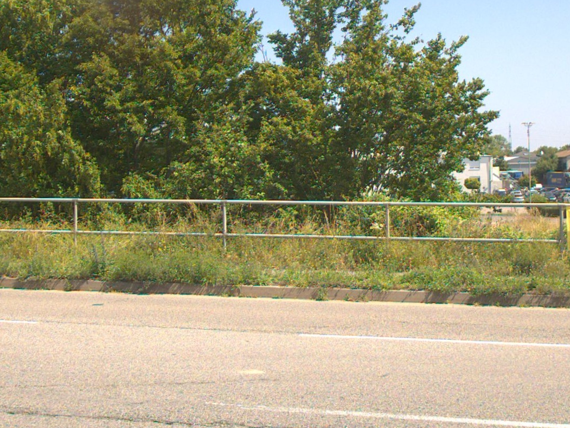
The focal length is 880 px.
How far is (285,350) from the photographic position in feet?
26.9

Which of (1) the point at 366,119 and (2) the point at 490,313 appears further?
(1) the point at 366,119

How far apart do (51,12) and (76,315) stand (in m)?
10.8

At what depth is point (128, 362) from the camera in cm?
758

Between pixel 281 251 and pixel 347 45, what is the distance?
5568mm

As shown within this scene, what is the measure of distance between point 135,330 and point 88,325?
0.67 m

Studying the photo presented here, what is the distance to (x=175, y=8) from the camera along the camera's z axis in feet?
65.2

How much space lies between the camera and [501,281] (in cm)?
1232

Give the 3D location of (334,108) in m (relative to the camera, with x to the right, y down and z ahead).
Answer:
(1.01, -2.01, 17.58)

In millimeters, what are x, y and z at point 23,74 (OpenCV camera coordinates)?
(-5875, -2987, 19467)

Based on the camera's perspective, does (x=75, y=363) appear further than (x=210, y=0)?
No

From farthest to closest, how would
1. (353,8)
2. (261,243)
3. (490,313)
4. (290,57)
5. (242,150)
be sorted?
(353,8)
(290,57)
(242,150)
(261,243)
(490,313)

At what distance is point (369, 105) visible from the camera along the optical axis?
16943 millimetres

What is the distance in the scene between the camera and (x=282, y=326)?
9.74m

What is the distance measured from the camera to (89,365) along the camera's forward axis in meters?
7.43

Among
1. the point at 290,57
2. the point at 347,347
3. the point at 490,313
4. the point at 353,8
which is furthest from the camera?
the point at 353,8

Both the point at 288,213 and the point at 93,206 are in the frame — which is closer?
the point at 288,213

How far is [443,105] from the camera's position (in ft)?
65.5

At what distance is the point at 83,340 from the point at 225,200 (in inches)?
359

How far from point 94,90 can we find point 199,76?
2.37 m

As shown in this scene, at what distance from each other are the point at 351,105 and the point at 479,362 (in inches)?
402

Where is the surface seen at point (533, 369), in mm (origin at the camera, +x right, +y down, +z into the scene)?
(2098, 1245, 7483)

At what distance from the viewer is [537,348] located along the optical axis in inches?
332
